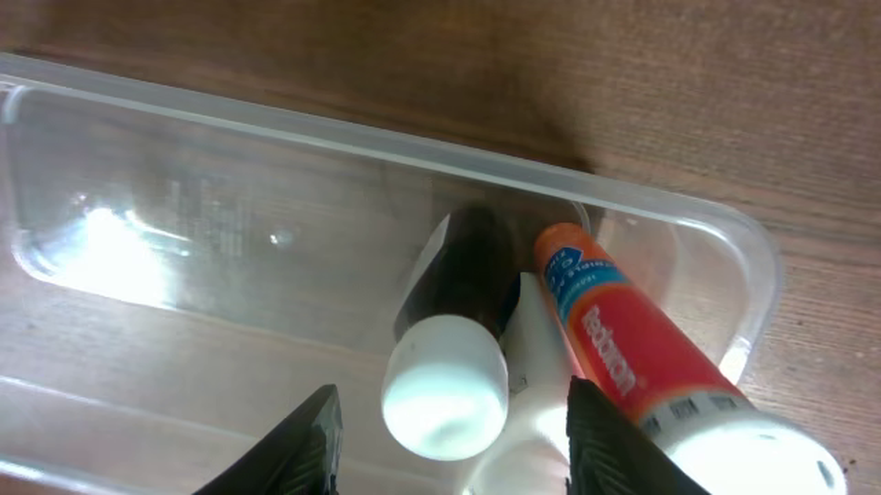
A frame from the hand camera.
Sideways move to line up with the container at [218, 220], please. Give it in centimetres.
10.9 centimetres to the left
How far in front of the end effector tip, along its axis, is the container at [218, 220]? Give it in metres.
around 0.133 metres
